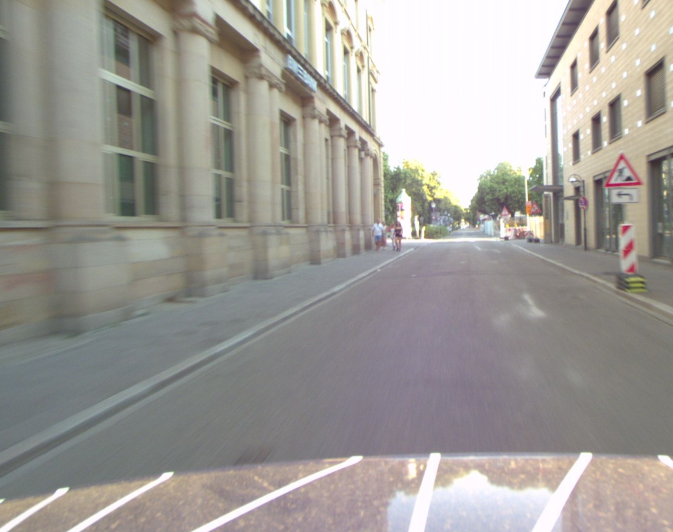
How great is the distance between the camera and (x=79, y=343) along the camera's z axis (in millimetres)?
7301

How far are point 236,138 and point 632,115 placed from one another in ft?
41.0

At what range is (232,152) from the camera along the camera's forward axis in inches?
502

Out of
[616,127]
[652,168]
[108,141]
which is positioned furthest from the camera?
[616,127]

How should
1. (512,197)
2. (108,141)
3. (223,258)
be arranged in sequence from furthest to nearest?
(512,197), (223,258), (108,141)

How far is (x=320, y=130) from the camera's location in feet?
58.3

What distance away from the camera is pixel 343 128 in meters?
20.5

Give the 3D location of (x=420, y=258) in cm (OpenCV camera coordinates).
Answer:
(416, -36, 2098)

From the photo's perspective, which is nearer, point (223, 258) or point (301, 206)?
point (223, 258)

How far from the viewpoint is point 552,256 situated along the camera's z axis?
718 inches

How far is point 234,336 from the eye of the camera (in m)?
7.56

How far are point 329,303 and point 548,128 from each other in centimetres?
2392

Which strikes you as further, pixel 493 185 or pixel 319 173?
pixel 493 185

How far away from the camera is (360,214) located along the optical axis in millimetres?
23644

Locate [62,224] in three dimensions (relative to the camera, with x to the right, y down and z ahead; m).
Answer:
(-3.74, -0.64, 7.38)

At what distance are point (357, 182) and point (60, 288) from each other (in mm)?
17311

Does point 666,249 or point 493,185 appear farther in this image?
point 493,185

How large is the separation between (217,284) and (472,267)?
8.64 meters

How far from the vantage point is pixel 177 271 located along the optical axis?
1000cm

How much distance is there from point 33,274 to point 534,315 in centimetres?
749

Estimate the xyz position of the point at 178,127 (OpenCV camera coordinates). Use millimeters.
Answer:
(-3276, -3051, 10477)

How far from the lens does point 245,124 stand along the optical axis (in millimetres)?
12891

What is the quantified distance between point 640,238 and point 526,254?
8350 mm
